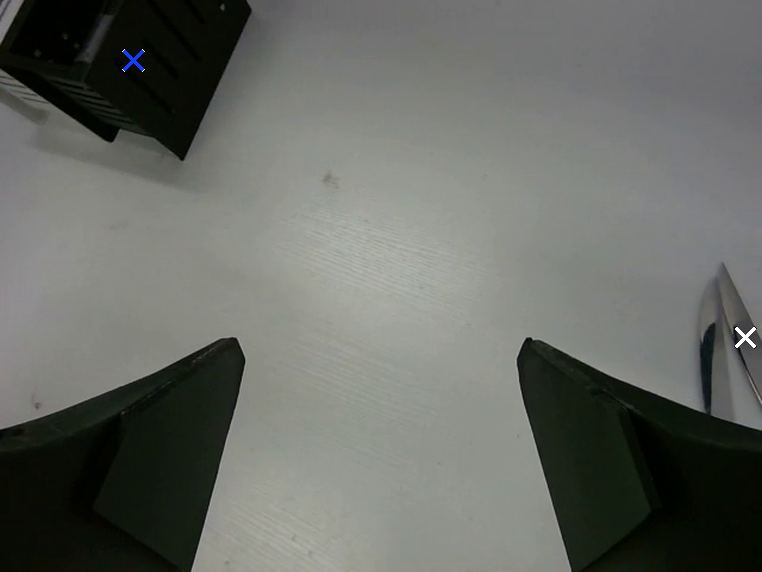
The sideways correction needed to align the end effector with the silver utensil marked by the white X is 26 cm to the right.
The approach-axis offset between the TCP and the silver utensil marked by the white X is 11 cm.
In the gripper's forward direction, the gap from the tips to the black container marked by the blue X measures 32 cm.
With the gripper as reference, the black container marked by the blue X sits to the left.
